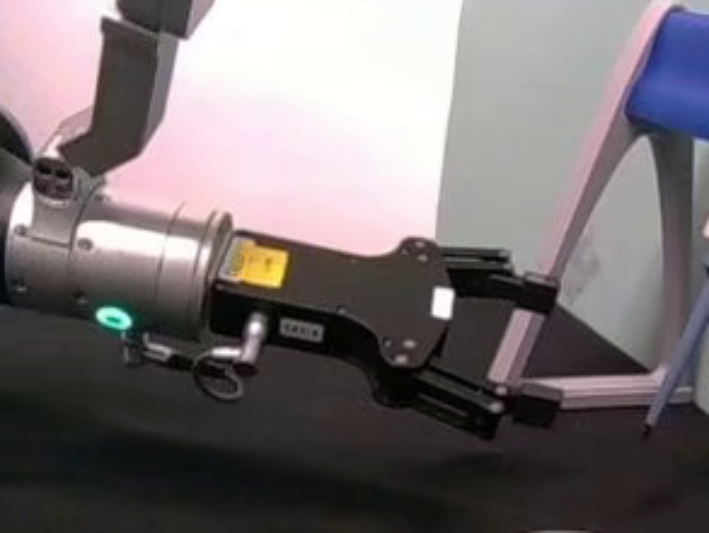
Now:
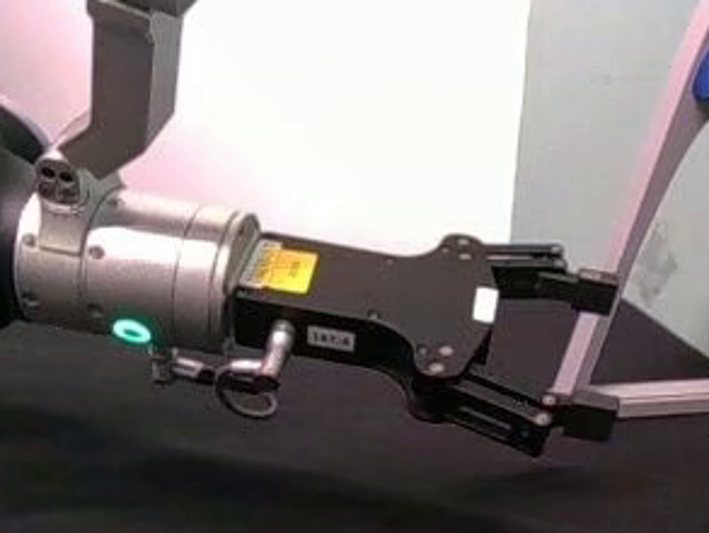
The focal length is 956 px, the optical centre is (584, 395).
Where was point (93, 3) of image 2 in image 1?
[106, 22]
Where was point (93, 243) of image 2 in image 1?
[82, 235]
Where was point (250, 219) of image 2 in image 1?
[226, 217]
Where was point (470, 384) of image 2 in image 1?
[430, 374]
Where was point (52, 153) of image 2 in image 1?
[48, 152]
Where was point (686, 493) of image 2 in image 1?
[609, 479]
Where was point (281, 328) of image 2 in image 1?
[257, 319]
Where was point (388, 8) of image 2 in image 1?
[323, 3]
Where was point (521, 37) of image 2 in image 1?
[452, 39]
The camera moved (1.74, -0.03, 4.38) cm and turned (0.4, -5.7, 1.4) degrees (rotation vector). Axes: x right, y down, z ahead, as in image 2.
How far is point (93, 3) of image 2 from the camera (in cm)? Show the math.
Same point in image 1: (106, 22)
Lens distortion: small
Without the rotation = (106, 22) rotated by (-0.4, 5.7, -1.4) degrees = (212, 56)
Shift in x = 212 - 93 = 119 px
Pixels from centre = 212 - 584 = -372 px
Depth = (focal length · move right - pixels from centre · move ahead) / shift = (956 · 1.74 - (-372) · 4.38) / 119 = (1663.44 - (-1629.36)) / 119 = 3292.8 / 119 = 27.7 cm
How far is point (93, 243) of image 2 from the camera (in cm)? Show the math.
Same point in image 1: (82, 235)
Lens distortion: small
Without the rotation = (82, 235) rotated by (-0.4, 5.7, -1.4) degrees = (195, 260)
Shift in x = 195 - 93 = 102 px
Pixels from centre = 195 - 584 = -389 px
Depth = (focal length · move right - pixels from centre · move ahead) / shift = (956 · 1.74 - (-389) · 4.38) / 102 = (1663.44 - (-1703.82)) / 102 = 3367.26 / 102 = 33.0 cm
